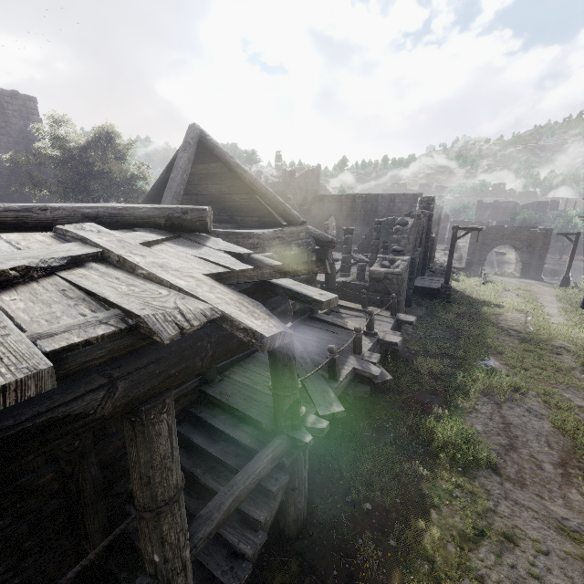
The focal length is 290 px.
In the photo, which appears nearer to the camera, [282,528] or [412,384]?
[282,528]

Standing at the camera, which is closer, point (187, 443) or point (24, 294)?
point (24, 294)

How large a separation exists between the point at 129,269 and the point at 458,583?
6504mm

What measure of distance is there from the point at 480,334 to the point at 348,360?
9393 millimetres

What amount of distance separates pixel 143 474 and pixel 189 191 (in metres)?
10.4

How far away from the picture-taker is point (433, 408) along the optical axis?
28.0 feet

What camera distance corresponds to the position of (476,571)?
4.63 metres

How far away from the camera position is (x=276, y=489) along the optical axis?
4270 millimetres

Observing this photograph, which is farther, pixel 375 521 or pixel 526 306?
pixel 526 306

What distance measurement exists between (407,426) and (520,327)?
34.5 feet

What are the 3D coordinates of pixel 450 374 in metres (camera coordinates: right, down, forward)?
(5.63, 2.93, 10.38)

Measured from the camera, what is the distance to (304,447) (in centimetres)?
457

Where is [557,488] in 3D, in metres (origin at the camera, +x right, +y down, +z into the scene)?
(5.48, 4.05, 6.02)

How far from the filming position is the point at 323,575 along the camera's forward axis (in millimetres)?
4703

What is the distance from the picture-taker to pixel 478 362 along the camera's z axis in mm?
10789

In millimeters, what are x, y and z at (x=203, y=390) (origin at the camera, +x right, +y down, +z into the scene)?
(-1750, 1929, 5742)

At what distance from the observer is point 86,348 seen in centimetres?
183

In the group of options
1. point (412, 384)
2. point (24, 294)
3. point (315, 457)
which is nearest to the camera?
point (24, 294)

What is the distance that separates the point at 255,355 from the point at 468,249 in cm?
3584

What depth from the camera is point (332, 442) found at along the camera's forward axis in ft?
23.9

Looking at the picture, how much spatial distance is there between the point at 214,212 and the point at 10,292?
8955mm

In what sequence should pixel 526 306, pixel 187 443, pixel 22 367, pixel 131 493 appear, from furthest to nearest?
1. pixel 526 306
2. pixel 187 443
3. pixel 131 493
4. pixel 22 367

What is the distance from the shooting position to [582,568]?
470cm
